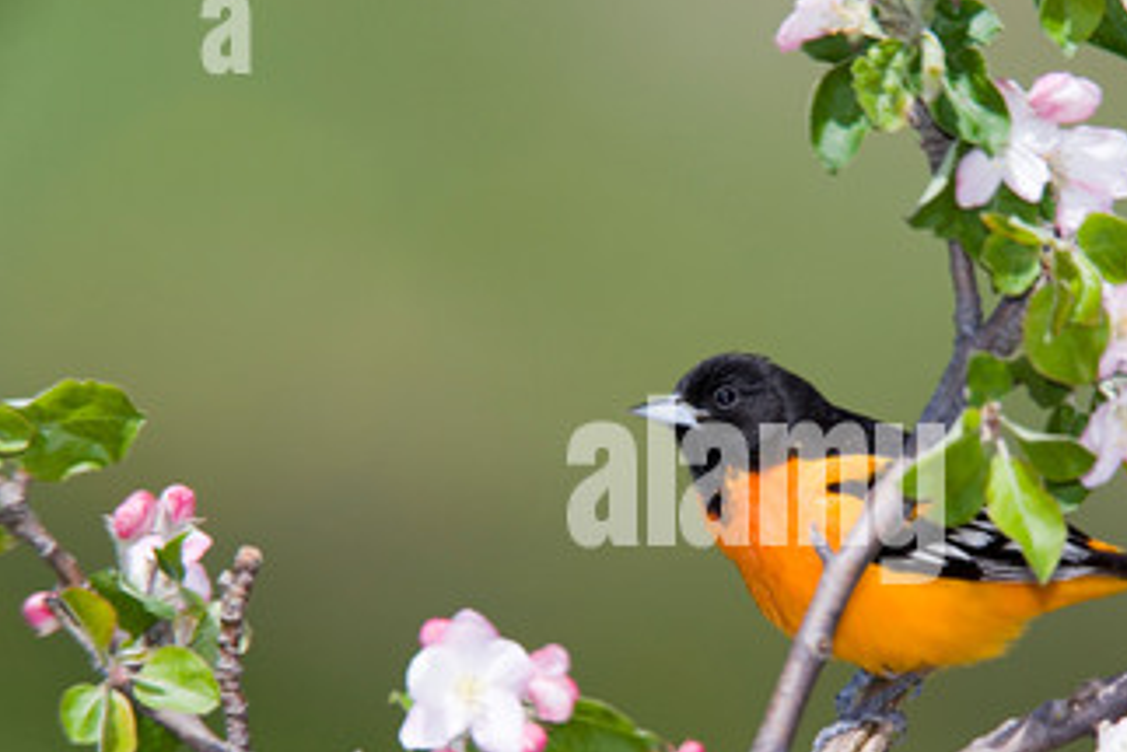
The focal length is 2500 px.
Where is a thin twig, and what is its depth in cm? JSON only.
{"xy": [236, 645], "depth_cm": 59.7}
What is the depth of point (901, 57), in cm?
60.3
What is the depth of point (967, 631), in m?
0.83
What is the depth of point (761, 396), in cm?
86.3
